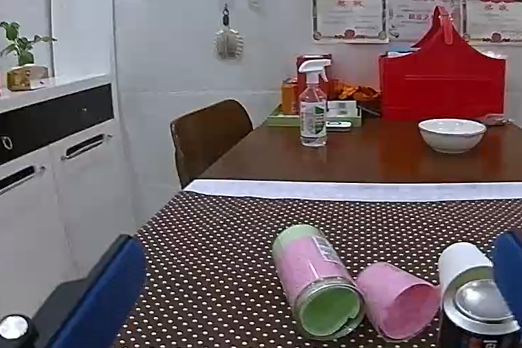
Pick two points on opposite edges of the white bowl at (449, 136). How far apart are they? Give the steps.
Real size: about 15.1 cm
Edges: (421, 135), (483, 135)
Apparent size = 483 - 421 = 62 px
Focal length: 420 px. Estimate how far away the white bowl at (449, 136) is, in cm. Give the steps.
Distance from the camera = focal length * real size / apparent size = 420 * 15.1 / 62 = 102.3 cm
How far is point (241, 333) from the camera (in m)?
0.382
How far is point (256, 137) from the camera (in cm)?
116.9
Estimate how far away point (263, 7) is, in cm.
154.0
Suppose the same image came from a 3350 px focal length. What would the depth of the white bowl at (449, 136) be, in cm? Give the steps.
Distance from the camera = focal length * real size / apparent size = 3350 * 15.1 / 62 = 815.9 cm
